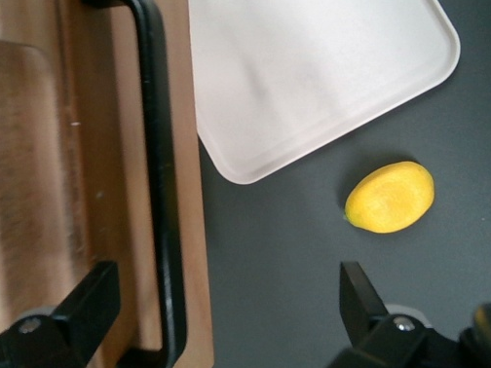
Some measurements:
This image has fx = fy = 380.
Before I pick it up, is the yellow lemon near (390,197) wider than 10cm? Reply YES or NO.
NO

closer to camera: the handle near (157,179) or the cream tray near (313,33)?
the handle

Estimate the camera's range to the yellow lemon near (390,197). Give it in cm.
33.7cm

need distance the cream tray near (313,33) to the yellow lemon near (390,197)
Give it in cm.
17.5cm

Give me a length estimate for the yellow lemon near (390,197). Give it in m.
0.087m

